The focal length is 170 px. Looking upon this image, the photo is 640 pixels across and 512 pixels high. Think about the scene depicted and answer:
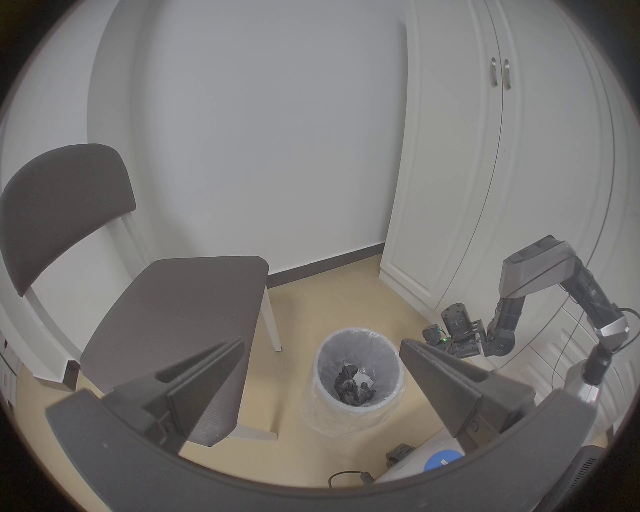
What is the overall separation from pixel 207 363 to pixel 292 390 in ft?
2.008

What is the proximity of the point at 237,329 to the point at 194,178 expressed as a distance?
60.1 centimetres

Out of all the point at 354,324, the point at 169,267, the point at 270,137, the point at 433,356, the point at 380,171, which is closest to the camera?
the point at 433,356

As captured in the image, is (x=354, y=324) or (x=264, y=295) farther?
(x=354, y=324)

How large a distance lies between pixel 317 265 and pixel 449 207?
29.35 inches

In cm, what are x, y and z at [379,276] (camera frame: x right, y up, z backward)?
(37.0, -12.4, -104.9)

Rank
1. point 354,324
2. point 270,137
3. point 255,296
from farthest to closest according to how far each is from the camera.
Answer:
1. point 354,324
2. point 270,137
3. point 255,296

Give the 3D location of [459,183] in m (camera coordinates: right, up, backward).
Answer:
(0.497, 0.263, -0.481)

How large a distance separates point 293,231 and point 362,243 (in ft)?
1.617

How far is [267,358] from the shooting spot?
60.5cm

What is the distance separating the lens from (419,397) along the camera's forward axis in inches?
18.06

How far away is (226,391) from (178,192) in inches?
26.94

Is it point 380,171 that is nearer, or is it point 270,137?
point 270,137

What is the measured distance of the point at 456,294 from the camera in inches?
22.81

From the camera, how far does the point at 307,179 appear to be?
73.6 centimetres

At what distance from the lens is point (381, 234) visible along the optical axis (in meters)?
1.166

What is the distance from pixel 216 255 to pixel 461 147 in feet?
3.512

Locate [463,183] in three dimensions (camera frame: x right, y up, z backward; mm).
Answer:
(504, 258, -467)

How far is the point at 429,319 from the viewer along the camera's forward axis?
0.742m

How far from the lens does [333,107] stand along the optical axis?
0.604 m

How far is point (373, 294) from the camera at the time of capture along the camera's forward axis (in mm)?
927

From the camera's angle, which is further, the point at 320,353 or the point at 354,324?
the point at 354,324

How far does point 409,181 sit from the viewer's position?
675 millimetres
